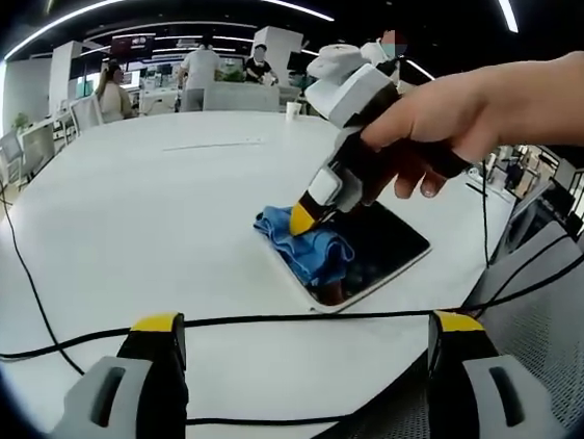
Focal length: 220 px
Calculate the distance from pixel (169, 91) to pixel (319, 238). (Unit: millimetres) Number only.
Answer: 4128
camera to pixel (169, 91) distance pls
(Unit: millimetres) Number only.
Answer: 2907
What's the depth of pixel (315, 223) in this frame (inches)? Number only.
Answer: 8.5
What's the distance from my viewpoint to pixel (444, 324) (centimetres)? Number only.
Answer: 7.7
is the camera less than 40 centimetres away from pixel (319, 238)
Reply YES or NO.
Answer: YES
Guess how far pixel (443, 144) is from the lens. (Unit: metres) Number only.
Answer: 0.139
